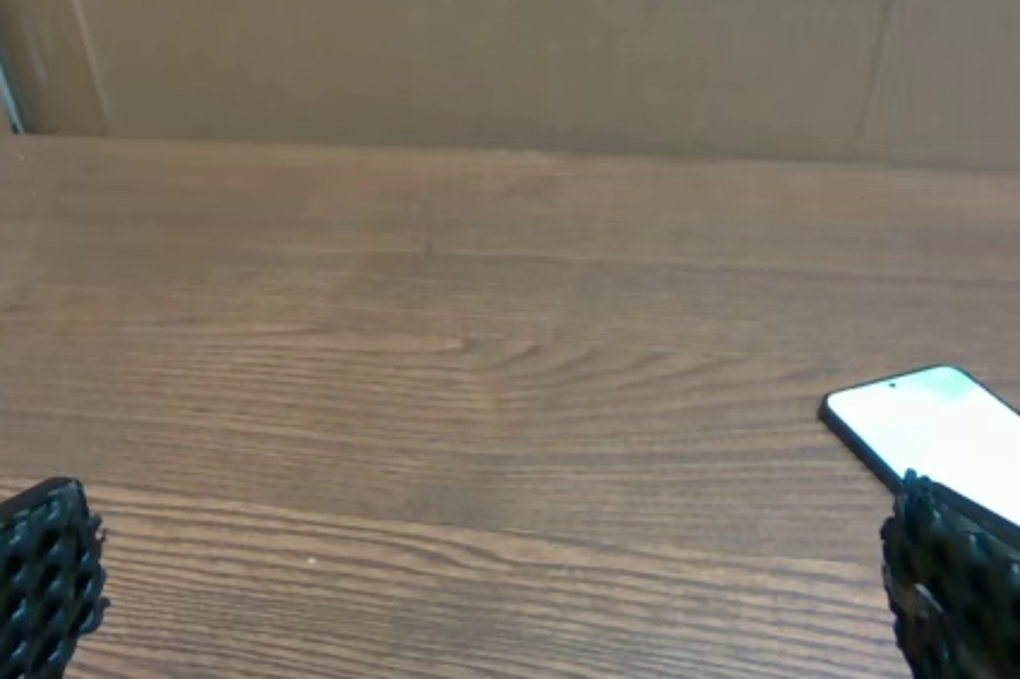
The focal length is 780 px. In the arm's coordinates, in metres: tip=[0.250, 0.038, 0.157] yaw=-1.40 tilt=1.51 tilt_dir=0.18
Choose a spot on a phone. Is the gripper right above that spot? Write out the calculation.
Phone: pixel (920, 423)
Going straight down, the gripper lands: below the image
Offset right in the image ~ 0.186 m
Offset up in the image ~ 0.183 m
Image right, in the arm's axes = (cos(yaw), sin(yaw)) = (cos(-1.40), sin(-1.40)) = (0.170, -0.985)
Image up, in the arm's axes = (-sin(yaw), cos(yaw)) = (0.985, 0.170)
Move = offset right * image right + offset up * image up = 0.186 * (0.170, -0.985) + 0.183 * (0.985, 0.170) = (0.212, -0.152) m
New position = tip + move = (0.250, 0.038) + (0.212, -0.152) = (0.462, -0.114) m
Distance to move = sqrt(0.212**2 + (-0.152)**2) = 0.261 m
Lined up (within 0.02 m)? 0.261 >= 0.02, so no
